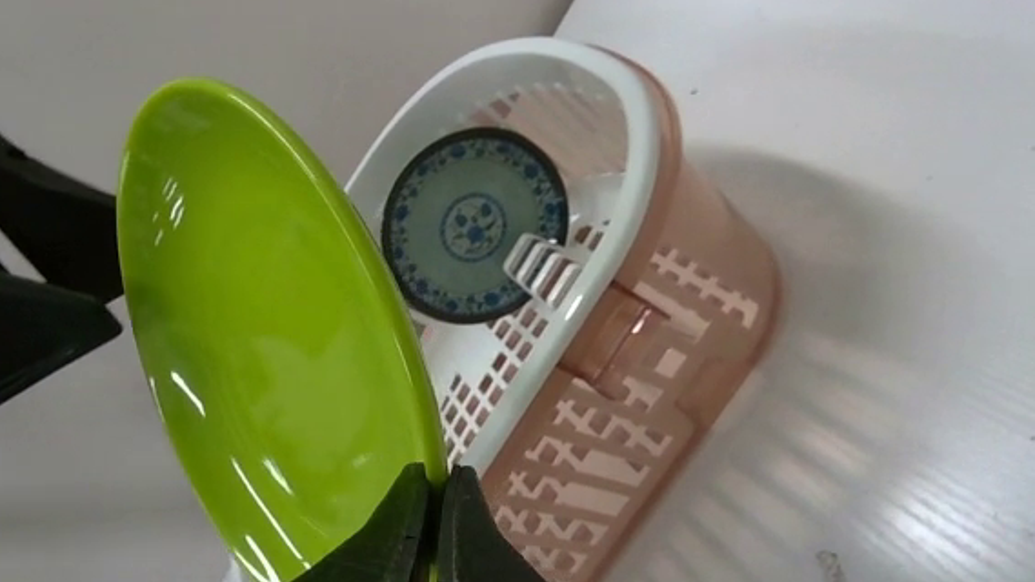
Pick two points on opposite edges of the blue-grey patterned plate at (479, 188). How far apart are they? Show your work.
True size ≈ 15.1 cm
Edges: (418, 309), (525, 138)
Size in the image = sqrt((525 - 418)^2 + (309 - 138)^2) = 202 px
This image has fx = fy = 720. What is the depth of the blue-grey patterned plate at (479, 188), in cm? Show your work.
Depth = focal length * true size / size in the image = 720 * 15.1 / 202 = 53.8 cm
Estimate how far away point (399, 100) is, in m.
0.714
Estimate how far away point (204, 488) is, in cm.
24.0
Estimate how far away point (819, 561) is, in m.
0.358
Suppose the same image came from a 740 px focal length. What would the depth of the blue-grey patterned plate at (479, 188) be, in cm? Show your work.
Depth = focal length * true size / size in the image = 740 * 15.1 / 202 = 55.3 cm
